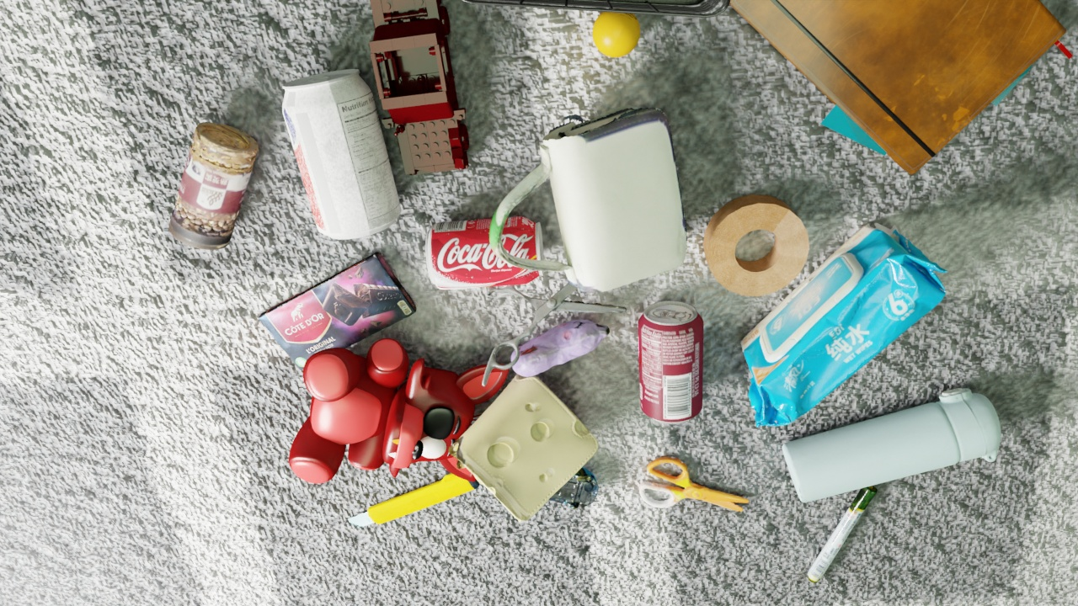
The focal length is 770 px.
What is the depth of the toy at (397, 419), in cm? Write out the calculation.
Edges: (302, 379), (508, 373)
True size ≈ 21.0 cm
Apparent size = sqrt((508 - 302)^2 + (379 - 373)^2) = 206 px
Depth = focal length * true size / apparent size = 770 * 21.0 / 206 = 78.5 cm
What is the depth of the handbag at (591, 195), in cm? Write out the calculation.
Edges: (490, 224), (684, 225)
True size ≈ 17.2 cm
Apparent size = sqrt((684 - 490)^2 + (225 - 224)^2) = 194 px
Depth = focal length * true size / apparent size = 770 * 17.2 / 194 = 68.3 cm
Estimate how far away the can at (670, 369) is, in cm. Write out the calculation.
Edges: (670, 301), (670, 422)
True size ≈ 12.1 cm
Apparent size = 422 - 301 = 121 px
Depth = focal length * true size / apparent size = 770 * 12.1 / 121 = 77.0 cm
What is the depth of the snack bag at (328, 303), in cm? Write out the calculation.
Edges: (278, 345), (398, 280)
True size ≈ 13.9 cm
Apparent size = sqrt((398 - 278)^2 + (345 - 280)^2) = 136 px
Depth = focal length * true size / apparent size = 770 * 13.9 / 136 = 78.7 cm
